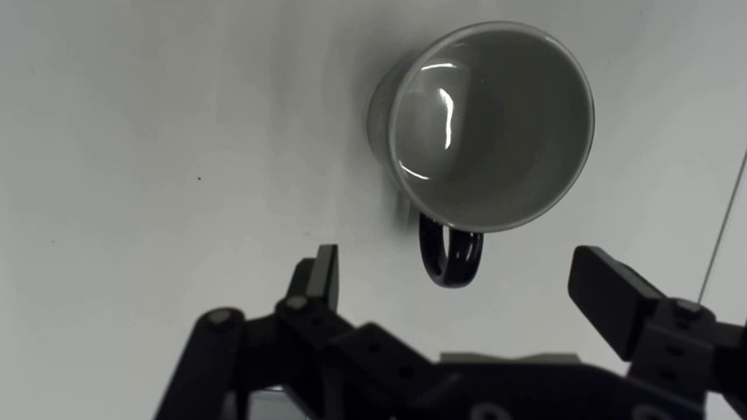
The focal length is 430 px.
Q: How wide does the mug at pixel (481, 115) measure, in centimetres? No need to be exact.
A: about 8 cm
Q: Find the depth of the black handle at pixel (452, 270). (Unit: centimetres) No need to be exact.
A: about 22 cm
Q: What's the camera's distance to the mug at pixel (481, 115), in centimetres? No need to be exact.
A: about 26 cm
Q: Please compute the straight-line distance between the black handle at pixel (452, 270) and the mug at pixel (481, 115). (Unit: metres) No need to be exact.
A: about 0.10 m
